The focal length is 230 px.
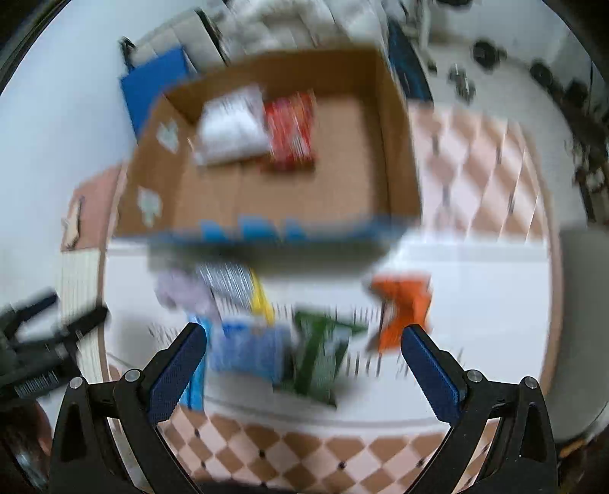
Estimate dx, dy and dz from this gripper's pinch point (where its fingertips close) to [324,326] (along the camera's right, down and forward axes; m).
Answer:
(0.023, 0.038, 0.115)

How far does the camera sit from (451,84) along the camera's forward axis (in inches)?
38.83

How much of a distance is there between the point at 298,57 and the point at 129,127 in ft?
2.886

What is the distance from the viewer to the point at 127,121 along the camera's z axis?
2.086ft

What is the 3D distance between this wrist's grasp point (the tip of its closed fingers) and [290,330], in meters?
0.157

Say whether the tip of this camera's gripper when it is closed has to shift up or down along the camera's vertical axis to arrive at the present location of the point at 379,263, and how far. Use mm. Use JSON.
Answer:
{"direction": "up", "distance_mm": 29}

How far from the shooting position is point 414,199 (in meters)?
0.186

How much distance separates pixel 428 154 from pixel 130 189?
15.96 inches

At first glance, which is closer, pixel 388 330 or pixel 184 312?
pixel 388 330

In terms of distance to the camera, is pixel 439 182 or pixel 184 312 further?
pixel 184 312

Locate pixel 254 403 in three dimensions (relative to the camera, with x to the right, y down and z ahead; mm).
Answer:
(-65, 199, 271)

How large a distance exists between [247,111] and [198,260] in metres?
0.215

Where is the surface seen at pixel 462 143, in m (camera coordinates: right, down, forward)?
(0.242, -0.174, 0.264)

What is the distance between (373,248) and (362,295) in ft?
0.188

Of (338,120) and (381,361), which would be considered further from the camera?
(338,120)

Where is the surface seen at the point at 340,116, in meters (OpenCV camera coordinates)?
(0.055, -0.205, 0.294)

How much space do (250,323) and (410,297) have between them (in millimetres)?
193

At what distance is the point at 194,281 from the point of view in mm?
288

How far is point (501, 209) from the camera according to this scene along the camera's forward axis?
0.241 metres

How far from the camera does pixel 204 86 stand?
253mm

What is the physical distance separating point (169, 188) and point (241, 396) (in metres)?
0.320

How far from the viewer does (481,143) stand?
10.10 inches

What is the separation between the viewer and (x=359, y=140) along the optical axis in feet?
0.928

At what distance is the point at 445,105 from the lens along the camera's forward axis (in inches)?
38.38

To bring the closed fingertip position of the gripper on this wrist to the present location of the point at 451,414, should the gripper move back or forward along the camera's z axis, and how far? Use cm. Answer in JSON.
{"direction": "back", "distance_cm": 7.7}
